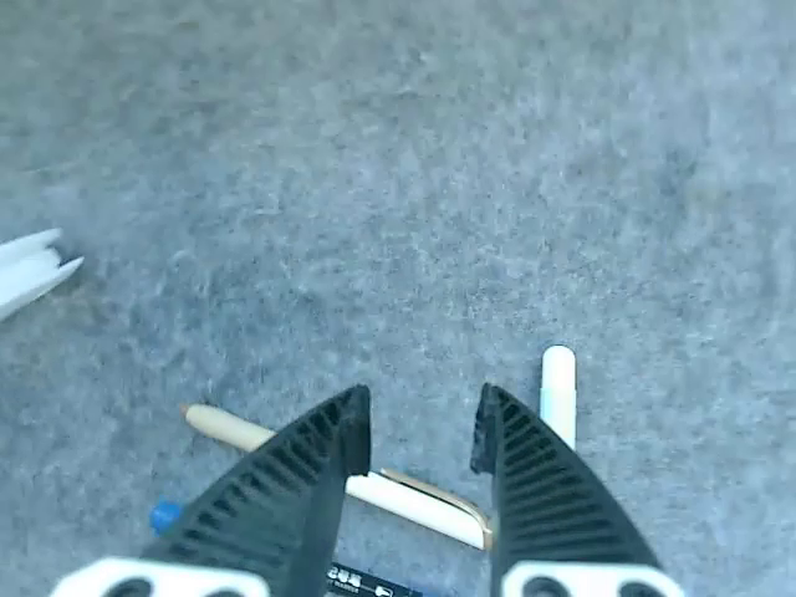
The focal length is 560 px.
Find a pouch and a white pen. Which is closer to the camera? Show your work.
Pouch: pixel (31, 274), depth ≈ 23.7 cm
White pen: pixel (559, 387), depth ≈ 19.5 cm
Comparison: 19.5 < 23.7
Closer: white pen
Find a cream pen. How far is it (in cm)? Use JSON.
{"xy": [229, 429], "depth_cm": 22.4}
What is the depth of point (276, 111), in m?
0.231
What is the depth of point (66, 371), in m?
0.248
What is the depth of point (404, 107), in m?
0.220
